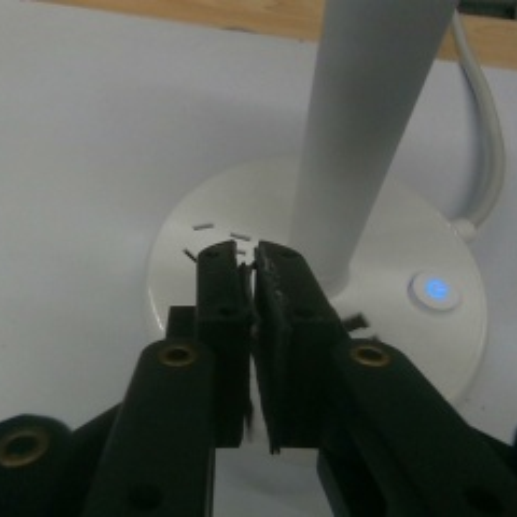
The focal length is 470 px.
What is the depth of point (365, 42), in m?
0.086
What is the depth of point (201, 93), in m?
0.265
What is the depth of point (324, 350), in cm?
7.5
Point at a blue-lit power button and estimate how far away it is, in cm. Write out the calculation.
Pixel: (434, 289)
Edges: (409, 285), (459, 298)
Size in the image = √((459 - 409)² + (298 - 285)²) = 52 px
True size ≈ 1.7 cm
Depth = focal length × true size / size in the image = 470 × 1.7 / 52 = 15.4 cm
